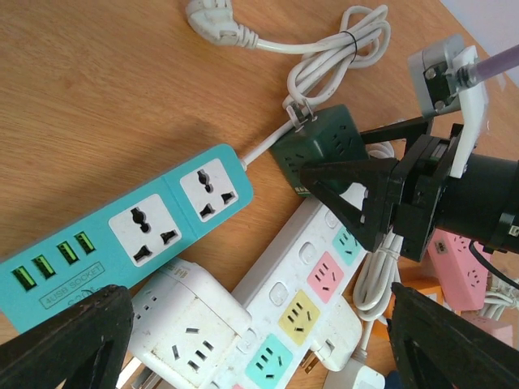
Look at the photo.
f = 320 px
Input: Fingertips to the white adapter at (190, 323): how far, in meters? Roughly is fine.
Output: 0.10 m.
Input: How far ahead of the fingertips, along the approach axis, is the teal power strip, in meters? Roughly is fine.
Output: 0.08 m.
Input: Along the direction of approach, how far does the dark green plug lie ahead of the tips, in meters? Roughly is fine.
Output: 0.17 m.
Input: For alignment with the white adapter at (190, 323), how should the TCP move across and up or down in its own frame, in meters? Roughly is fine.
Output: Left 0.04 m; down 0.07 m.
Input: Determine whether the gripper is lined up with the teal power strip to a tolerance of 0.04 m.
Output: Nope.
